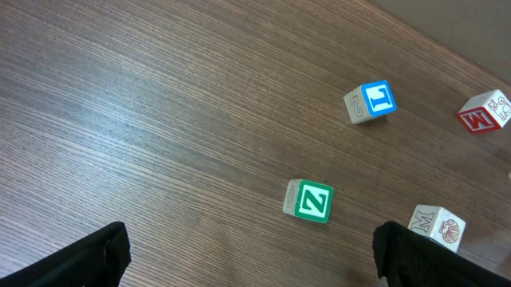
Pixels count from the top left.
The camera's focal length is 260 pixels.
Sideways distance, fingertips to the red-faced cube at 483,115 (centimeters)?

23.7 centimeters to the right

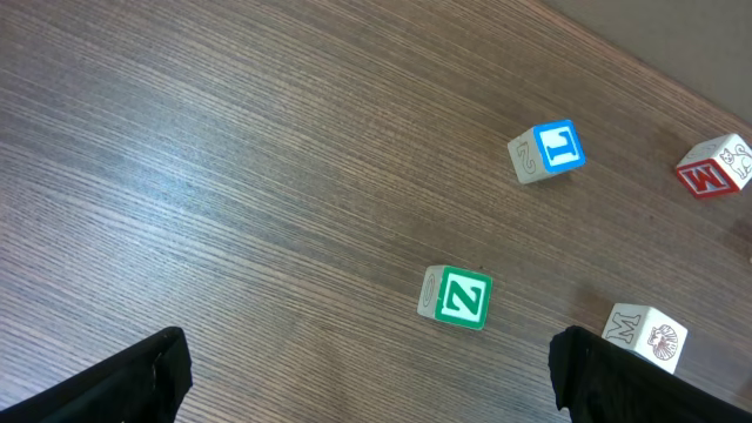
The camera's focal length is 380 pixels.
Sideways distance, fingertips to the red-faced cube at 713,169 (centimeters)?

23.7 centimeters to the right

